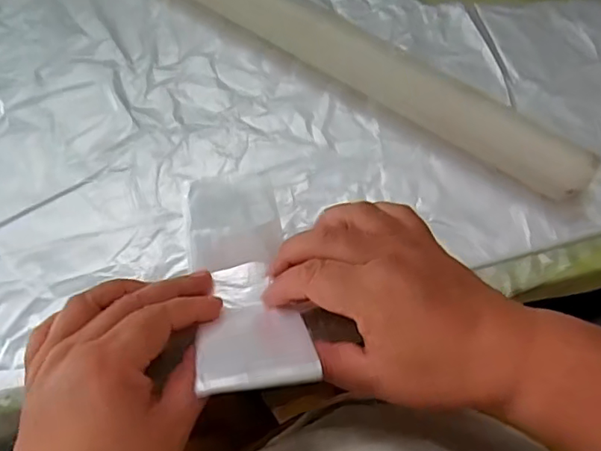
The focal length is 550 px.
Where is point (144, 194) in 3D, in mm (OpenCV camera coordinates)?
(-106, -21, 374)

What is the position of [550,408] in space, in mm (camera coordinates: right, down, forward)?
(124, 91, 273)

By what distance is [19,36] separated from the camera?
1.335 feet

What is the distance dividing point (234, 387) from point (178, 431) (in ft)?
0.152

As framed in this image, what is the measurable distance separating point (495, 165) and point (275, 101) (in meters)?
0.163

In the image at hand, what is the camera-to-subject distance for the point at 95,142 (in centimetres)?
38.3

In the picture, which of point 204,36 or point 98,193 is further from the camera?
point 204,36

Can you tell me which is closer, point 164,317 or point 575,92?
point 164,317

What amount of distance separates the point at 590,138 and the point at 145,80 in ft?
1.084

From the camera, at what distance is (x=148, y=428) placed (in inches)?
11.02

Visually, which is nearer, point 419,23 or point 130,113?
point 130,113

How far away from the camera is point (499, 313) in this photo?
0.959ft

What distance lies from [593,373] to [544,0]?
1.051ft

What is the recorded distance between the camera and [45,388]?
0.284 meters

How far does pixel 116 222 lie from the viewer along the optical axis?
0.366 m

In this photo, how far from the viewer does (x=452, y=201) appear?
38.4 centimetres

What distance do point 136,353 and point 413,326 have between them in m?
0.144

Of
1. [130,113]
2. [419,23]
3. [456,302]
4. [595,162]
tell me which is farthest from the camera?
[419,23]

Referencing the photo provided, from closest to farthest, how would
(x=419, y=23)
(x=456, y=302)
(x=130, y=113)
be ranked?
(x=456, y=302), (x=130, y=113), (x=419, y=23)

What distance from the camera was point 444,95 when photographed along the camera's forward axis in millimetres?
378

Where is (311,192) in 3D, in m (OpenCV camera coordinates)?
(0.008, -0.023, 0.382)

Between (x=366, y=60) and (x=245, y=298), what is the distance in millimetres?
185

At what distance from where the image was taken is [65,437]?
267 mm
